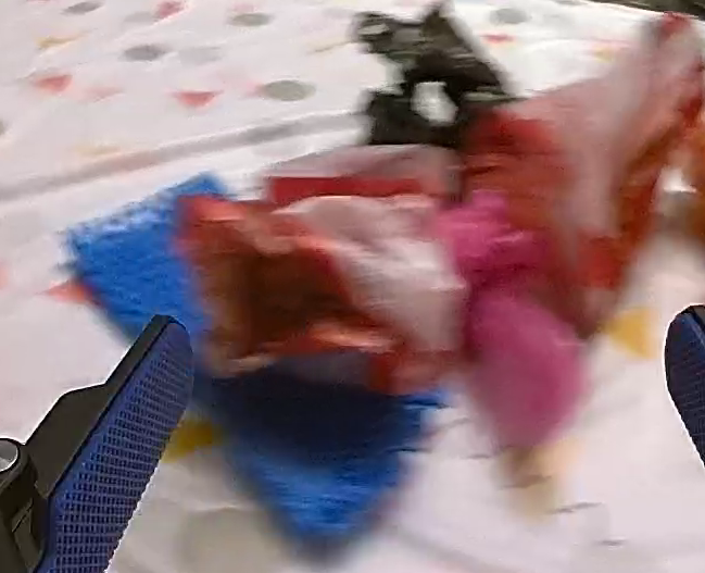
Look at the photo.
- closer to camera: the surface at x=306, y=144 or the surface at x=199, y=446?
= surface at x=199, y=446
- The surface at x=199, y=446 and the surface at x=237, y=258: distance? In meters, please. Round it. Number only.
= 0.07
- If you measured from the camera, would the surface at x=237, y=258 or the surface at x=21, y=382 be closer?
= surface at x=237, y=258
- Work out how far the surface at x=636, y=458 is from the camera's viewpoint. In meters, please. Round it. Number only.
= 0.21
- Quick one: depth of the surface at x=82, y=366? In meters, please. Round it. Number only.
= 0.24
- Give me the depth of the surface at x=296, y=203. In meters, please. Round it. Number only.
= 0.21
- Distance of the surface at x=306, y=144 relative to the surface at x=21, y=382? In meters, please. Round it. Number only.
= 0.20
